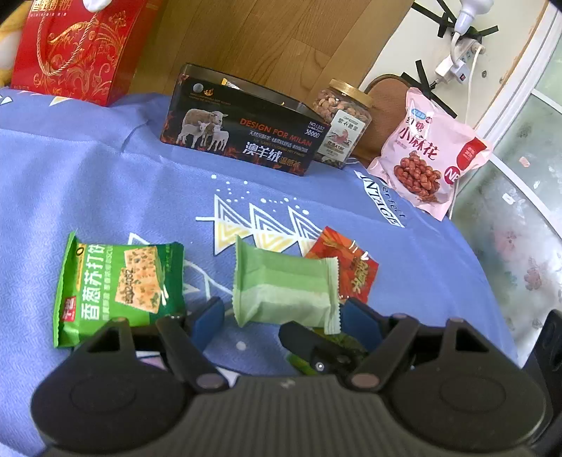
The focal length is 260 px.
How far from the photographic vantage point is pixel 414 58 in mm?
430

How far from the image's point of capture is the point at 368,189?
0.47 meters

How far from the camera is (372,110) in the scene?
1.657 feet

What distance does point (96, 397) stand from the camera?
42 millimetres

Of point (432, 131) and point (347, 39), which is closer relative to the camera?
point (347, 39)

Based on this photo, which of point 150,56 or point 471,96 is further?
point 471,96

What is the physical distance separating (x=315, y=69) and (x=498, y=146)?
581mm

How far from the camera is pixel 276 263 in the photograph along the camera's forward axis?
180mm

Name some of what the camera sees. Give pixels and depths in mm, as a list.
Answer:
- pale green packet (285, 289): 168 mm

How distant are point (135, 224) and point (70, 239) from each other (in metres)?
0.06

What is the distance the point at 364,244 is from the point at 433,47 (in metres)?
0.52

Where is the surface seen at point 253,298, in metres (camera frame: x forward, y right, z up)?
(0.159, -0.022, -0.036)

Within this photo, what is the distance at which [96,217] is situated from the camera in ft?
0.50

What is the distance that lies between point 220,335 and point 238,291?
30mm

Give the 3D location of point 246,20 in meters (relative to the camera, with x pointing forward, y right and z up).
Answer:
(0.330, -0.073, 0.382)

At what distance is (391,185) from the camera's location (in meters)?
0.57

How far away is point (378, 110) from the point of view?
1.655 ft

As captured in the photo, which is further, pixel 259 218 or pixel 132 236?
pixel 259 218
